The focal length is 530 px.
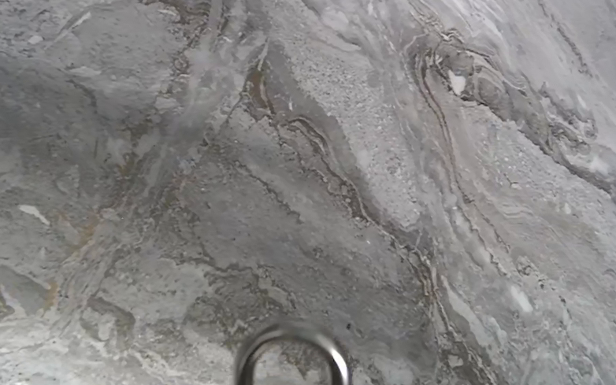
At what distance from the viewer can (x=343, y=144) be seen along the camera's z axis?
35.9 centimetres

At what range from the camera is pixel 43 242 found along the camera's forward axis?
0.246 m

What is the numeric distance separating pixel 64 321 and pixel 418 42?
1.014 feet

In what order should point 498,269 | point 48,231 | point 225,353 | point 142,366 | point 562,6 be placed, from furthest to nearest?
point 562,6 > point 498,269 > point 225,353 > point 142,366 > point 48,231

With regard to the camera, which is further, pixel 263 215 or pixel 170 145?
pixel 263 215

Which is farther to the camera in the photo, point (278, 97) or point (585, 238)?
point (585, 238)

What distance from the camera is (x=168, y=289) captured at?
279 mm

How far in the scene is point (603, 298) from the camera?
1.750 ft

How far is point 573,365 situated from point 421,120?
262 mm

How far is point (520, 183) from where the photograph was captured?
0.473 m

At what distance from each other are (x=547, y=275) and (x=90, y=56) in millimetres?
414

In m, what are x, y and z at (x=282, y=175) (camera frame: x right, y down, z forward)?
(-0.017, -0.011, 0.327)

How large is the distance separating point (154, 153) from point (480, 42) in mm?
312

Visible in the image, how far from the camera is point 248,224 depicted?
310mm

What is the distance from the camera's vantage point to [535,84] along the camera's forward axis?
0.506 meters

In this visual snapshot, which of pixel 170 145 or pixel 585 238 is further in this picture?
pixel 585 238

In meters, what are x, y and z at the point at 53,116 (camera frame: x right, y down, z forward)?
(-0.124, -0.035, 0.251)

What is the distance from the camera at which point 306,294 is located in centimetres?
33.0

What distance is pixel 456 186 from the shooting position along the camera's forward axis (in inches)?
16.65

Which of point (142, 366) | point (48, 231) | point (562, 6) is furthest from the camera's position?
point (562, 6)

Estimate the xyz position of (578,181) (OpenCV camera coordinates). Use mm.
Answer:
(267, -12, 531)

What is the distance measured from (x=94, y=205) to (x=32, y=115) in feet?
0.161

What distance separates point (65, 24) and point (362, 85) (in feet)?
0.648
